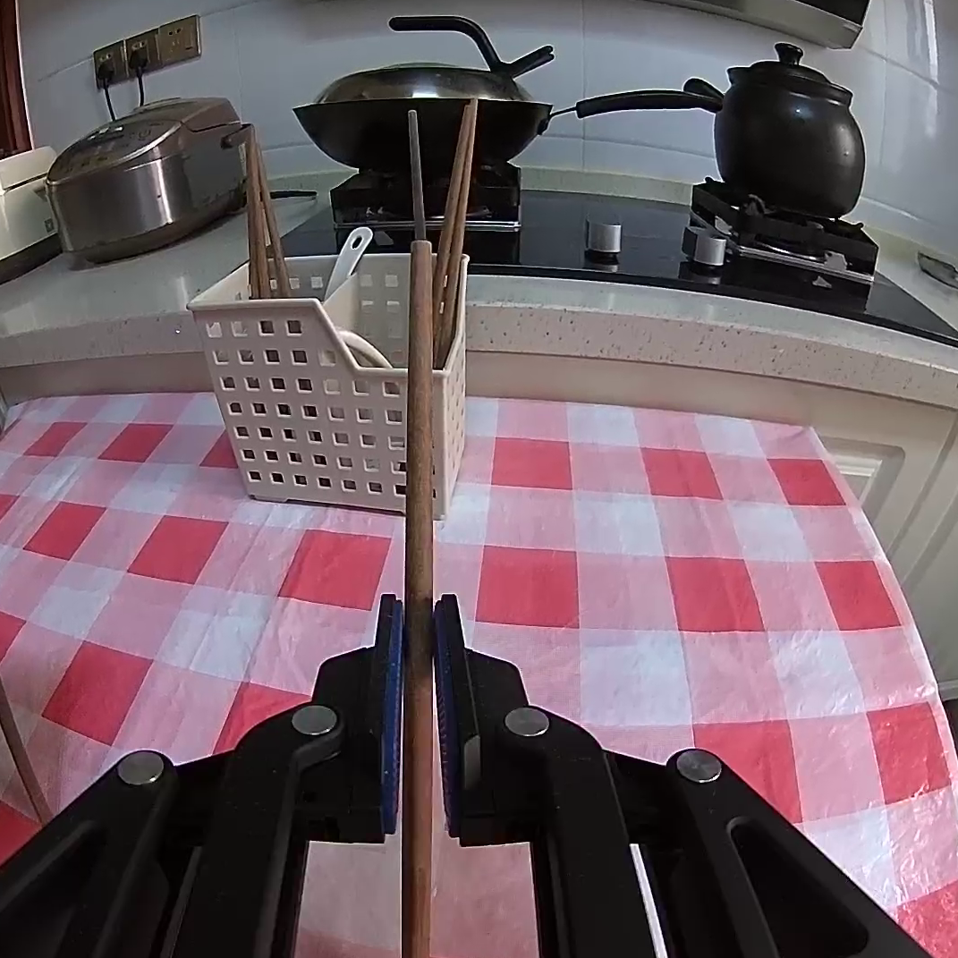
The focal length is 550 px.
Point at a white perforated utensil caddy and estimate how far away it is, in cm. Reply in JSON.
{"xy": [317, 427], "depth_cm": 32.3}
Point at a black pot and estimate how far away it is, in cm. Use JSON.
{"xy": [789, 140], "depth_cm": 43.2}
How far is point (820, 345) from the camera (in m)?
0.344
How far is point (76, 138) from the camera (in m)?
0.864
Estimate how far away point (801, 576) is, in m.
0.285
